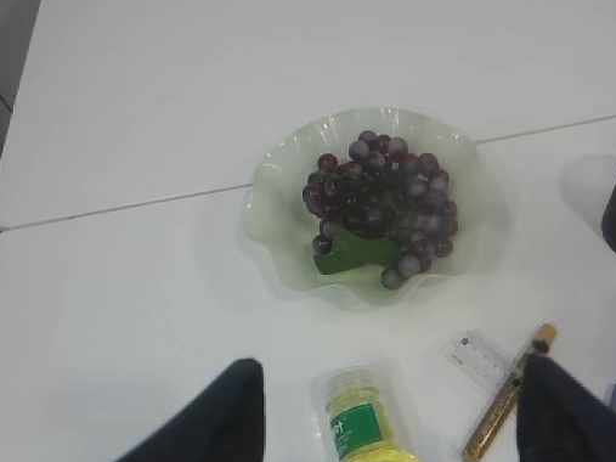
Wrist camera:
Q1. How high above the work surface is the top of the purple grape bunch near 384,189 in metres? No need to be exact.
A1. 0.08 meters

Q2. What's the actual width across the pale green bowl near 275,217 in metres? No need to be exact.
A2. 0.21 meters

